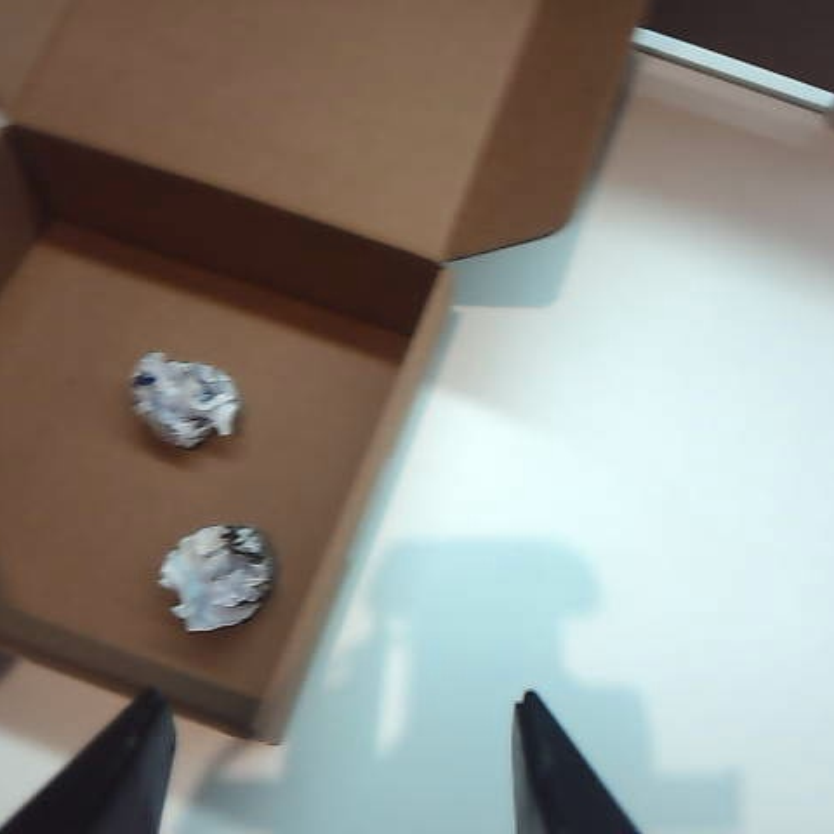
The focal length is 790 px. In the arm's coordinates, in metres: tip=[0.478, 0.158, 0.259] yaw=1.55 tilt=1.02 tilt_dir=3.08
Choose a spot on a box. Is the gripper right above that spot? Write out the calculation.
Box: pixel (240, 186)
Where the gripper would land: (350, 786)
Offset right in the picture ≈ -0.060 m
Offset up in the picture ≈ 0.217 m
Picture right, in the arm's axes = (cos(yaw), sin(yaw)) = (cos(1.55), sin(1.55)) = (0.021, 1.000)
Picture up, in the arm's axes = (-sin(yaw), cos(yaw)) = (-1.000, 0.021)
Move = offset right × picture right + offset up × picture up = -0.060 × (0.021, 1.000) + 0.217 × (-1.000, 0.021) = (-0.218, -0.055) m
New position = tip + move = (0.478, 0.158) + (-0.218, -0.055) = (0.260, 0.103) m
Distance to move = √((-0.218)² + (-0.055)²) = 0.225 m
Lined up (within 0.02 m)? 0.225 ≥ 0.02, so no
